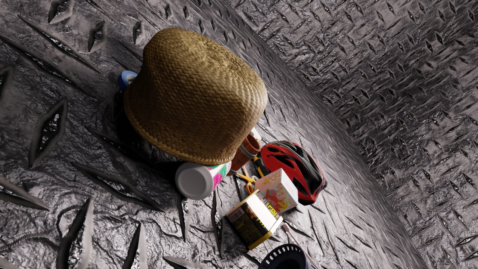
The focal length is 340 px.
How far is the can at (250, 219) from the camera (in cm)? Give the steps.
Edge pixels: (237, 234), (271, 205)
Real span ≈ 11.2 cm
Span in the image = √((271 - 237)² + (234 - 205)²) = 45 px
Depth = focal length · real span / span in the image = 340 · 11.2 / 45 = 84.6 cm
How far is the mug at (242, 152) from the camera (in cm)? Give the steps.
Edge pixels: (259, 143), (227, 174)
Real span ≈ 12.8 cm
Span in the image = √((259 - 227)² + (174 - 143)²) = 45 px
Depth = focal length · real span / span in the image = 340 · 12.8 / 45 = 96.7 cm
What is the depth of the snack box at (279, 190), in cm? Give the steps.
Edge pixels: (265, 175), (290, 208)
Real span ≈ 12.1 cm
Span in the image = √((290 - 265)² + (208 - 175)²) = 41 px
Depth = focal length · real span / span in the image = 340 · 12.1 / 41 = 100.3 cm
